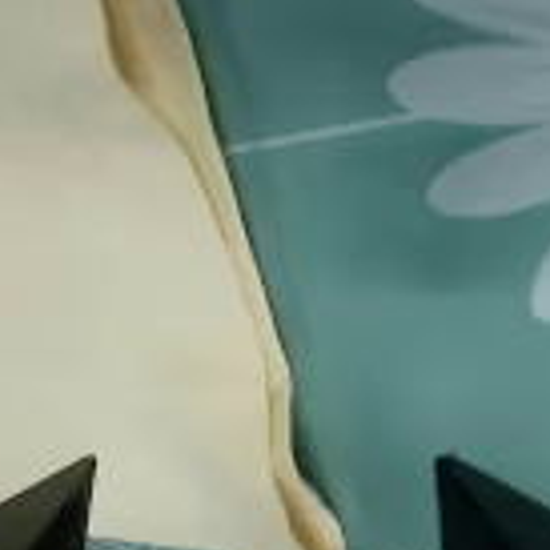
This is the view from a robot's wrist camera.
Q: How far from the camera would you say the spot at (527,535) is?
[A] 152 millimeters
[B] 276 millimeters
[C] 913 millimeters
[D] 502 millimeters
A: [A] 152 millimeters
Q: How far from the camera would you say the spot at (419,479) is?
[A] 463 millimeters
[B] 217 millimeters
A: [B] 217 millimeters
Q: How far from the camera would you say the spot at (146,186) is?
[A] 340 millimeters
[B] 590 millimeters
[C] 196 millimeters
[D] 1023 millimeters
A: [C] 196 millimeters
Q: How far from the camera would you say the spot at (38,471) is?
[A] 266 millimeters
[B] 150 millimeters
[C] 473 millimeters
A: [A] 266 millimeters
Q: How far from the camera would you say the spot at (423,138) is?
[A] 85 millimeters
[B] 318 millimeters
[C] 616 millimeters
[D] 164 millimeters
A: [D] 164 millimeters
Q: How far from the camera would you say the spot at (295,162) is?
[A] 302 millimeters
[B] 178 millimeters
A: [B] 178 millimeters
